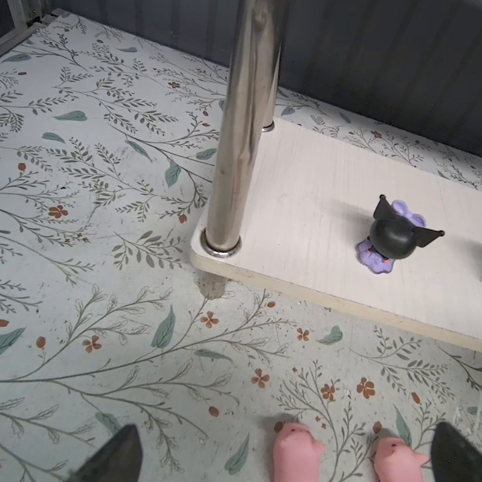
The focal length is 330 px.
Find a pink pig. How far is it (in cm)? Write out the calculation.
Position in the image: (296, 451)
Edge pixels: (274, 462), (319, 471)
Size in pixels = √((319 − 274)² + (471 − 462)²) = 46 px
Real size ≈ 3.0 cm
Depth = focal length × real size ÷ size in pixels = 330 × 3.0 ÷ 46 = 21.5 cm
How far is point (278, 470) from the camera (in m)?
0.219
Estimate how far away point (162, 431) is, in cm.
22.8
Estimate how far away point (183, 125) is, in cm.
41.7
